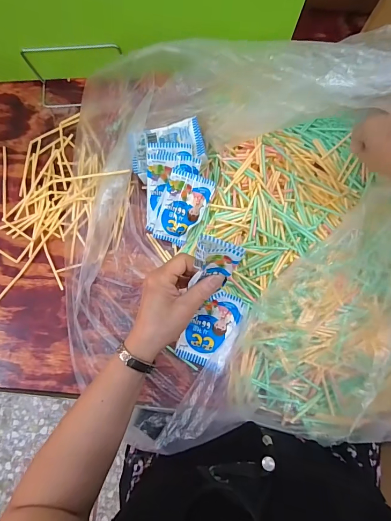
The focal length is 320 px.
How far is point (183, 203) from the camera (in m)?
0.456
